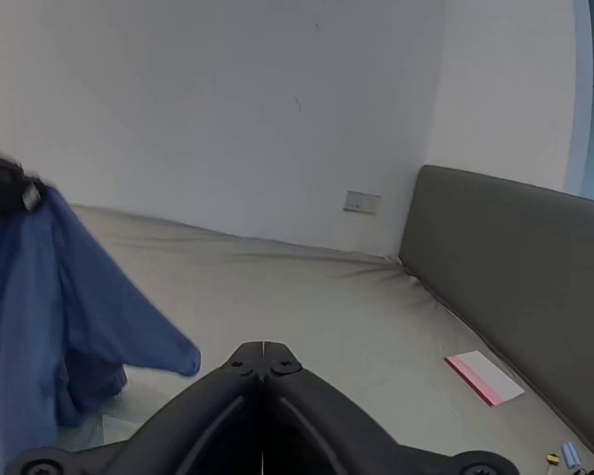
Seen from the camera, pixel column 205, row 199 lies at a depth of 1.41 metres.
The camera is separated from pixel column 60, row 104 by 1.16 metres.
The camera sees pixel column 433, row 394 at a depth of 0.65 metres.
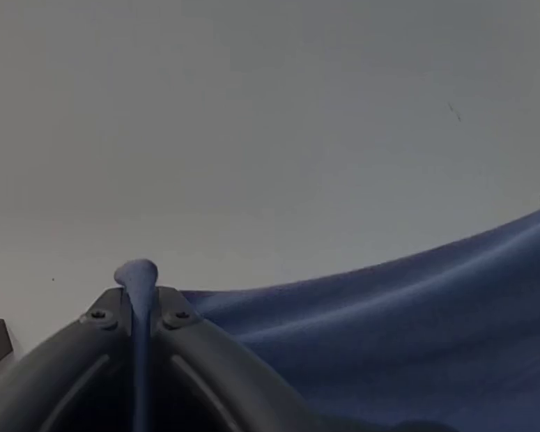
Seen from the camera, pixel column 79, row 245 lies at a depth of 1.17 metres.
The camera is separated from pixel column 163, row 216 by 1.16 metres.
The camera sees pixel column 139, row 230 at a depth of 1.17 metres.
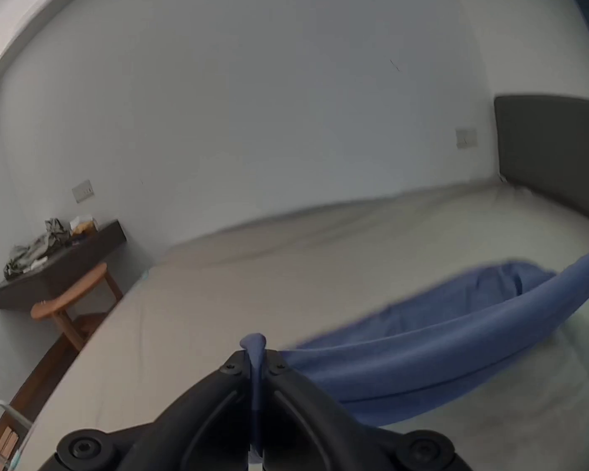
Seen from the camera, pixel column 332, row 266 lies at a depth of 0.69 metres.
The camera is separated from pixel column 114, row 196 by 1.04 metres.
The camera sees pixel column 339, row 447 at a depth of 0.05 metres.
